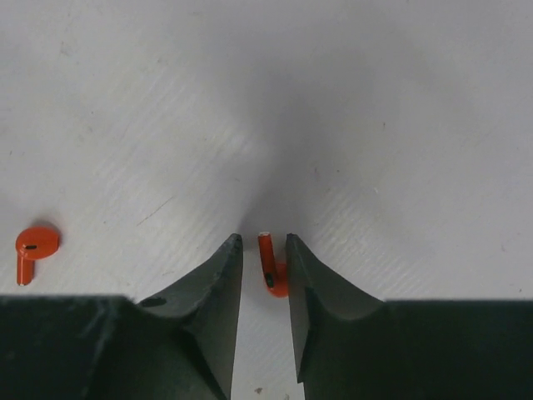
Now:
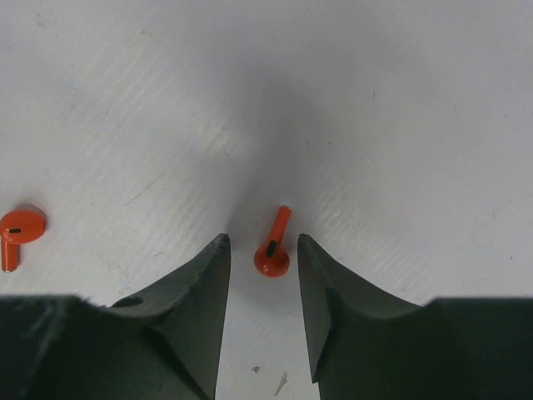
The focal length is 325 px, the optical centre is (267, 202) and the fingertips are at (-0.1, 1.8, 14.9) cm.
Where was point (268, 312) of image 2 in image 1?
[273, 332]
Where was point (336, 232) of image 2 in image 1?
[342, 259]
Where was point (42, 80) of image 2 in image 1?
[63, 104]
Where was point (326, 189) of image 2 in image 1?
[333, 216]
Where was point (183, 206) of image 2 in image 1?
[192, 227]
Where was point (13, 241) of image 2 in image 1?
[29, 257]
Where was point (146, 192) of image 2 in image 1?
[157, 214]
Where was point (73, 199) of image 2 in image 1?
[87, 218]
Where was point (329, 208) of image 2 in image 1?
[335, 235]
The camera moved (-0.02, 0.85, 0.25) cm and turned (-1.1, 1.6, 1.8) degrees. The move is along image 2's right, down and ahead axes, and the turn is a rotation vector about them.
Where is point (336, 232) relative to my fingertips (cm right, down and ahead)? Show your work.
Same point in image 1: (342, 259)
Lens distortion: small
With the camera's turn undone = (342, 259) rotated by (1.1, -1.6, -1.8) degrees = (334, 250)
Parallax in y = 250 − 232 = 18 px
Pixels from centre = 250 − 202 = 48 px
Depth = (focal length × move down − pixels from centre × move ahead) / parallax = (325 × 0.85 − 48 × 0.25) / 18 = (276.25 − 12) / 18 = 264.25 / 18 = 14.7 cm
Right of the camera = (x − centre x) × depth / focal length = (336 − 267) × 14.7 / 325 = 3.1 cm
Down from the camera = (y − centre y) × depth / focal length = (232 − 202) × 14.7 / 325 = 1.4 cm
Offset = (right, down, depth) − fingertips = (3.1, 1.4, 14.7) − (-0.1, 1.8, 14.9) = (3.2, -0.4, -0.2) cm
Would the fingertips close on that exact spot? maybe
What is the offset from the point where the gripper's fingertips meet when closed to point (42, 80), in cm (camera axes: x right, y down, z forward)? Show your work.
Same point in image 1: (63, 104)
Lens distortion: small
With the camera's turn undone = (63, 104) rotated by (1.1, -1.6, -1.8) degrees = (46, 102)
Parallax in y = 102 − 80 = 22 px
Pixels from centre = 102 − 202 = -100 px
Depth = (focal length × move down − pixels from centre × move ahead) / parallax = (325 × 0.85 − (-100) × 0.25) / 22 = (276.25 − (-25)) / 22 = 301.25 / 22 = 13.7 cm
Right of the camera = (x − centre x) × depth / focal length = (42 − 267) × 13.7 / 325 = -9.5 cm
Down from the camera = (y − centre y) × depth / focal length = (80 − 202) × 13.7 / 325 = -5.1 cm
Offset = (right, down, depth) − fingertips = (-9.5, -5.1, 13.7) − (-0.1, 1.8, 14.9) = (-9.4, -6.9, -1.2) cm
Would the fingertips close on that exact spot? no
